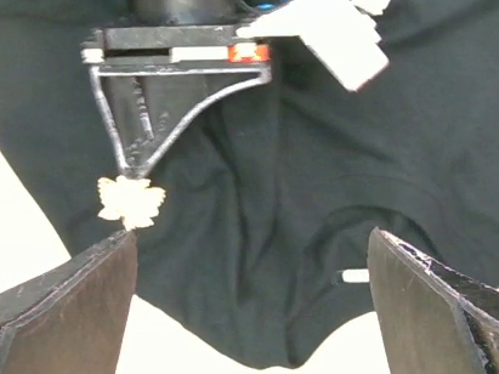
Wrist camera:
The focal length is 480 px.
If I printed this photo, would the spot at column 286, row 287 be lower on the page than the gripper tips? Yes.
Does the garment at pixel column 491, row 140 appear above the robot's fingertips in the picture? Yes.
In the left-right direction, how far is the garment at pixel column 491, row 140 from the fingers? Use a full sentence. Relative to the jaws, the side-to-side position of the garment at pixel column 491, row 140 is 16.2 cm to the right.
